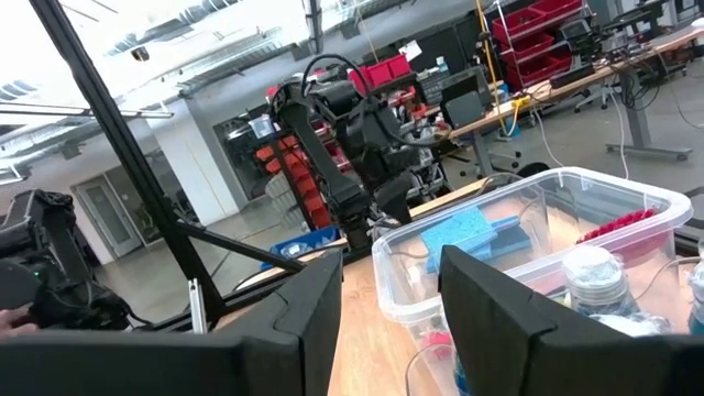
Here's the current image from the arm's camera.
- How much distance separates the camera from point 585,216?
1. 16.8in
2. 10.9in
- 1
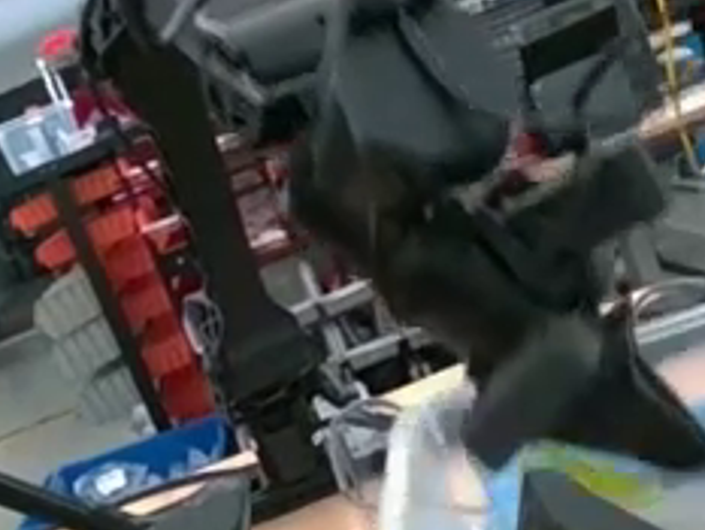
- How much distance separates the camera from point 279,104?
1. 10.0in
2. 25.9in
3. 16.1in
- 3
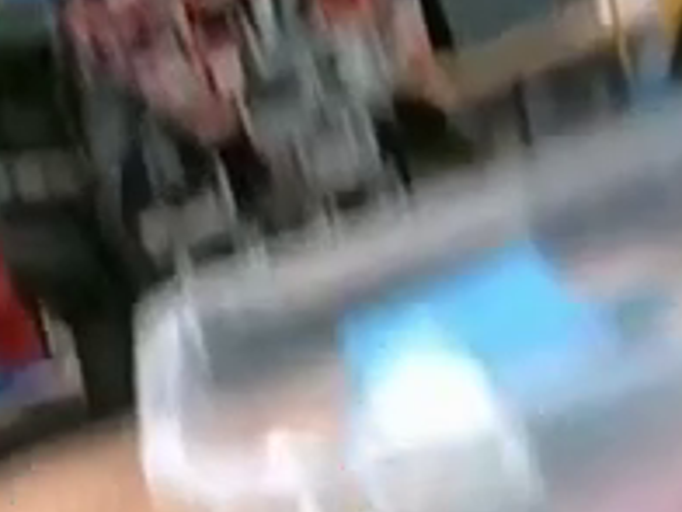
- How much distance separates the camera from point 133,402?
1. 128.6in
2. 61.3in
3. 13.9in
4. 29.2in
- 4
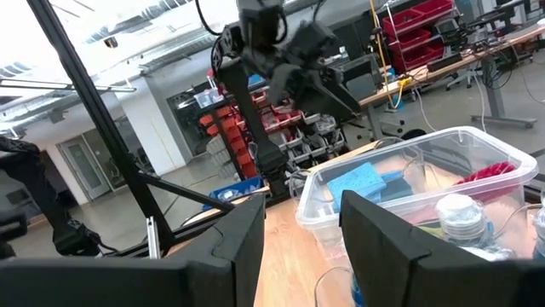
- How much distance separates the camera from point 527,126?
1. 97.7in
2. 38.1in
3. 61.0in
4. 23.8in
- 1
